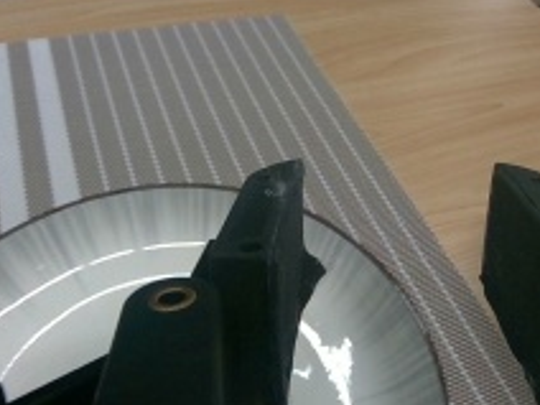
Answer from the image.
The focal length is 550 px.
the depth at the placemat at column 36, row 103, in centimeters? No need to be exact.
32
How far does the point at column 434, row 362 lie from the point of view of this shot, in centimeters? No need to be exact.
19
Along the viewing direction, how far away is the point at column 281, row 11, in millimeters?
395
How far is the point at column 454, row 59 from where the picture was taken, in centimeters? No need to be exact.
37
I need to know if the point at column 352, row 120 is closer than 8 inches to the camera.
no
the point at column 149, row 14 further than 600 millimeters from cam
no
